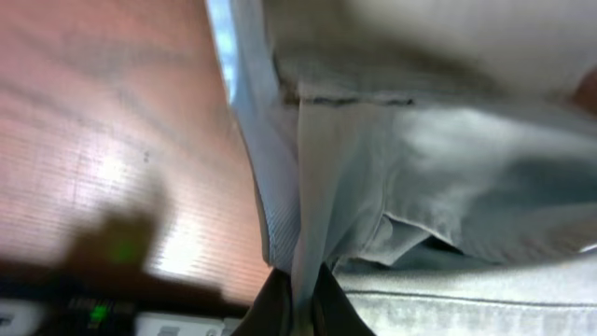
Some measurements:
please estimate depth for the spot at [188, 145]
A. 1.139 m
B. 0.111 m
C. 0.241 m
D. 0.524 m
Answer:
C
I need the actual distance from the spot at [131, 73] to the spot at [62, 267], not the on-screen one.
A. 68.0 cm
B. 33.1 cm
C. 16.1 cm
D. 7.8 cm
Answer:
C
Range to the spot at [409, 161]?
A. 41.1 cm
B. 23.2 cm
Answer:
B
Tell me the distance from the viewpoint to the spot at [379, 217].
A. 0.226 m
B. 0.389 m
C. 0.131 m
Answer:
A
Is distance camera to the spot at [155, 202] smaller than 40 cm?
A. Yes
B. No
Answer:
A
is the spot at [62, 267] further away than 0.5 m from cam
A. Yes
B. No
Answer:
B
